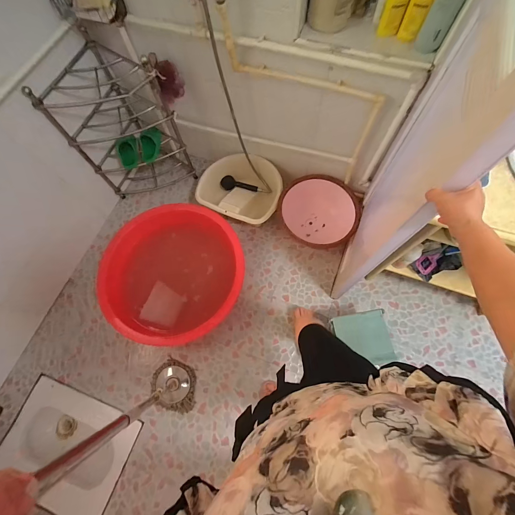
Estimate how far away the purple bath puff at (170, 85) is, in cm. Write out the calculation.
Edge pixels: (161, 60), (172, 105)
True span ≈ 20.8 cm
Span in pixels = sqrt((172 - 161)^2 + (105 - 60)^2) = 46 px
Focal length ≈ 260 px
Distance = focal length * true span / span in pixels = 260 * 20.8 / 46 = 117.6 cm
